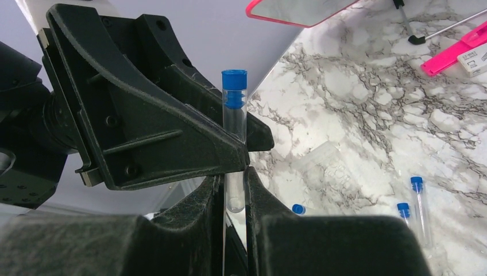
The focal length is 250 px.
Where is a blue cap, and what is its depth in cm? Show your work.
Pixel: (234, 77)
Edges: (222, 80), (246, 80)
Size in pixels = 246 − 222 = 24 px
Real size ≈ 1.2 cm
Depth = focal length × real size ÷ size in pixels = 250 × 1.2 ÷ 24 = 12.5 cm
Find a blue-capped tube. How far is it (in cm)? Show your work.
Pixel: (421, 217)
Edges: (417, 176), (425, 247)
Size in pixels = √((425 − 417)² + (247 − 176)²) = 71 px
Real size ≈ 8.3 cm
Depth = focal length × real size ÷ size in pixels = 250 × 8.3 ÷ 71 = 29.2 cm
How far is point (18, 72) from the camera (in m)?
0.171
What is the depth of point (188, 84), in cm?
14.9
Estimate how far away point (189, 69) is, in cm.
15.9
